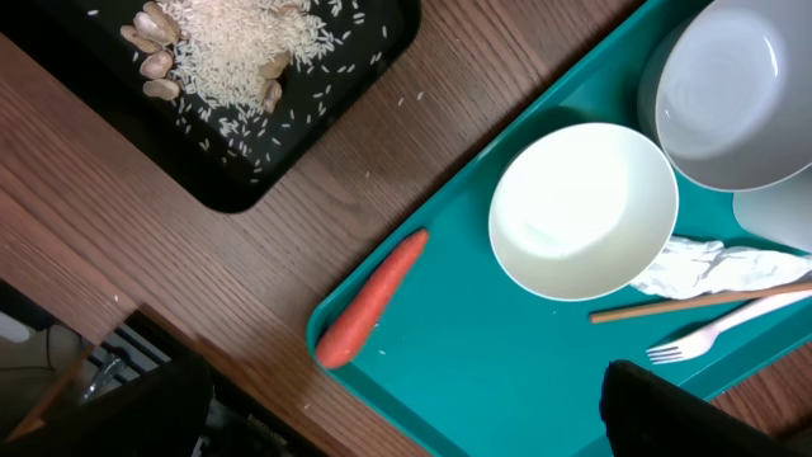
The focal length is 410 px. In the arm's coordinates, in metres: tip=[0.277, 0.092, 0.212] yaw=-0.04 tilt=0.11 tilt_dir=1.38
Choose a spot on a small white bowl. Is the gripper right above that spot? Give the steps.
Small white bowl: at (585, 203)
Where the gripper would land: (402, 172)
Gap right in the picture ≈ 0.133 m
Gap up in the picture ≈ -0.019 m
Picture right, in the arm's axes = (cos(yaw), sin(yaw)) = (cos(-0.04), sin(-0.04)) = (0.999, -0.040)
Picture up, in the arm's axes = (-sin(yaw), cos(yaw)) = (0.040, 0.999)
Move = gap right × picture right + gap up × picture up = 0.133 × (0.999, -0.040) + (-0.019) × (0.040, 0.999) = (0.132, -0.024) m
Goal = tip + move = (0.277, 0.092) + (0.132, -0.024) = (0.409, 0.068) m
Length of the move = √(0.132² + (-0.024)²) = 0.134 m
Lined up (within 0.02 m)? 0.134 ≥ 0.02, so no
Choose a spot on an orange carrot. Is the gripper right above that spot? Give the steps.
Orange carrot: at (343, 342)
Where the gripper would land: (402, 172)
Gap right in the picture ≈ -0.045 m
Gap up in the picture ≈ -0.125 m
Picture right, in the arm's axes = (cos(yaw), sin(yaw)) = (cos(-0.04), sin(-0.04)) = (0.999, -0.040)
Picture up, in the arm's axes = (-sin(yaw), cos(yaw)) = (0.040, 0.999)
Move = gap right × picture right + gap up × picture up = -0.045 × (0.999, -0.040) + (-0.125) × (0.040, 0.999) = (-0.050, -0.123) m
Goal = tip + move = (0.277, 0.092) + (-0.050, -0.123) = (0.227, -0.031) m
Length of the move = √((-0.050)² + (-0.123)²) = 0.133 m
Lined up (within 0.02 m)? 0.133 ≥ 0.02, so no
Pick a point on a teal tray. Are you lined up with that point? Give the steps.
Teal tray: at (477, 367)
Where the gripper would land: (402, 172)
Gap right in the picture ≈ 0.067 m
Gap up in the picture ≈ -0.170 m
Picture right, in the arm's axes = (cos(yaw), sin(yaw)) = (cos(-0.04), sin(-0.04)) = (0.999, -0.040)
Picture up, in the arm's axes = (-sin(yaw), cos(yaw)) = (0.040, 0.999)
Move = gap right × picture right + gap up × picture up = 0.067 × (0.999, -0.040) + (-0.170) × (0.040, 0.999) = (0.060, -0.173) m
Goal = tip + move = (0.277, 0.092) + (0.060, -0.173) = (0.337, -0.081) m
Length of the move = √(0.060² + (-0.173)²) = 0.183 m
Lined up (within 0.02 m)? 0.183 ≥ 0.02, so no
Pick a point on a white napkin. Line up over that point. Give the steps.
White napkin: at (698, 268)
Where the gripper would land: (402, 172)
Gap right in the picture ≈ 0.224 m
Gap up in the picture ≈ -0.066 m
Picture right, in the arm's axes = (cos(yaw), sin(yaw)) = (cos(-0.04), sin(-0.04)) = (0.999, -0.040)
Picture up, in the arm's axes = (-sin(yaw), cos(yaw)) = (0.040, 0.999)
Move = gap right × picture right + gap up × picture up = 0.224 × (0.999, -0.040) + (-0.066) × (0.040, 0.999) = (0.221, -0.075) m
Goal = tip + move = (0.277, 0.092) + (0.221, -0.075) = (0.498, 0.017) m
Length of the move = √(0.221² + (-0.075)²) = 0.233 m
Lined up before the move (within 0.02 m)? 0.233 ≥ 0.02, so no
